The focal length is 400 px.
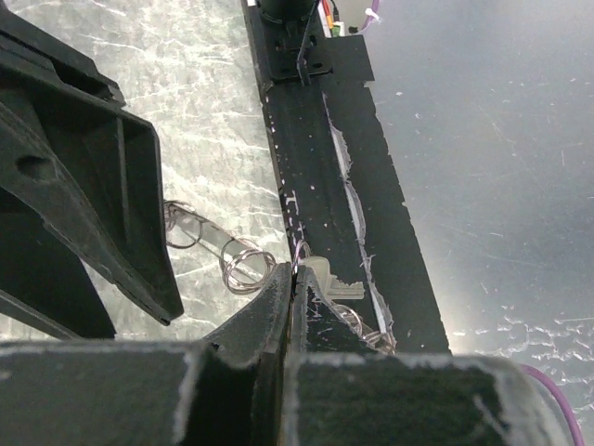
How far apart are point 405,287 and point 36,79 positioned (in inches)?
12.46

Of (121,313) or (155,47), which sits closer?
(121,313)

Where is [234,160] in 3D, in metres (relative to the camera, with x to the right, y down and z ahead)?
(-0.063, -0.064, 0.414)

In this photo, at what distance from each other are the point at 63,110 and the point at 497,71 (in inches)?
17.84

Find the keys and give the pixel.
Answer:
[332, 281]

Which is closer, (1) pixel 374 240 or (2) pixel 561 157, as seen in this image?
(1) pixel 374 240

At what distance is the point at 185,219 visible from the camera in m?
0.394

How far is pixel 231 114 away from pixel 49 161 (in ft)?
1.100

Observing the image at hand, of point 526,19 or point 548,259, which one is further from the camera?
point 526,19

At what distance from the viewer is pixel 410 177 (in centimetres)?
39.9

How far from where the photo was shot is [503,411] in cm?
3.0

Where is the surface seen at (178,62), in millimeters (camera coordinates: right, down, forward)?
(-133, -180, 457)

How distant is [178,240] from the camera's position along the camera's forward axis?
1.269ft

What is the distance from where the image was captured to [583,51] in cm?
44.7

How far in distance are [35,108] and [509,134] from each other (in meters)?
0.424

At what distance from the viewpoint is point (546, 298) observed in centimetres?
35.6

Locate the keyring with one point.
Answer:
(299, 253)

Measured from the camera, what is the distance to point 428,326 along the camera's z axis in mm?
349

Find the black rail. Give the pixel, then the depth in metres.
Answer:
[312,167], 0.406 metres

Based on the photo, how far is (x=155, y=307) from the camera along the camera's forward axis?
153 millimetres
